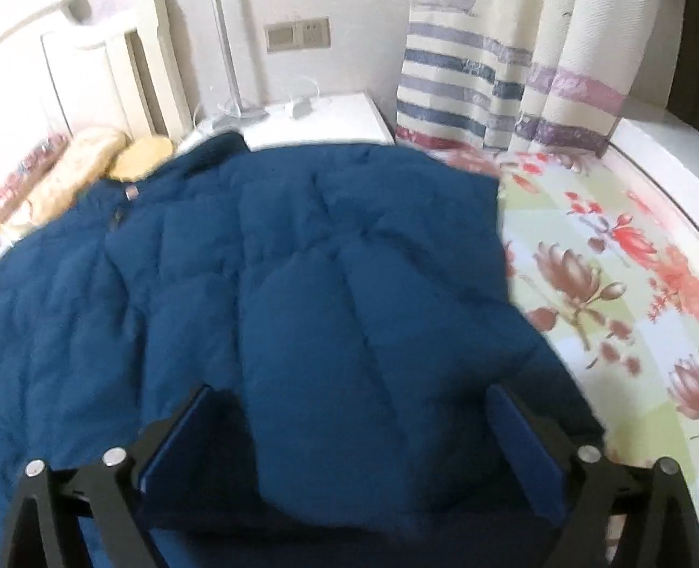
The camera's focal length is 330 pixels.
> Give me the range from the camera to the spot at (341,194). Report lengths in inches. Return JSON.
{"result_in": 6.7}
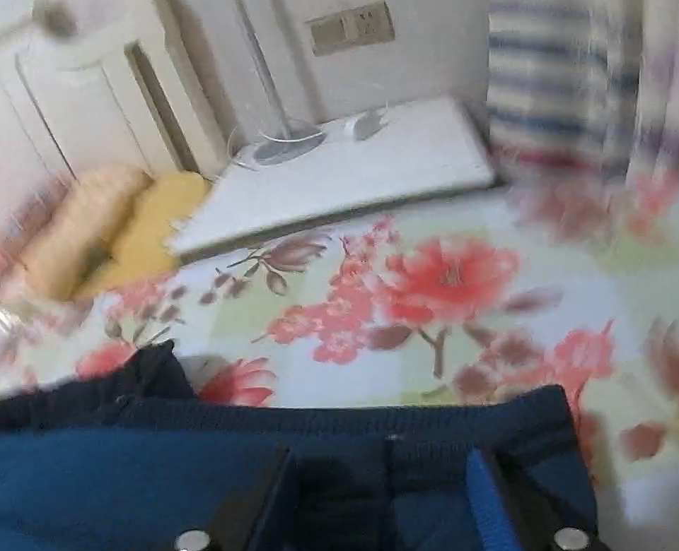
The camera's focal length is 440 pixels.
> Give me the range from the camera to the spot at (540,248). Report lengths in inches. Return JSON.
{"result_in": 9.2}
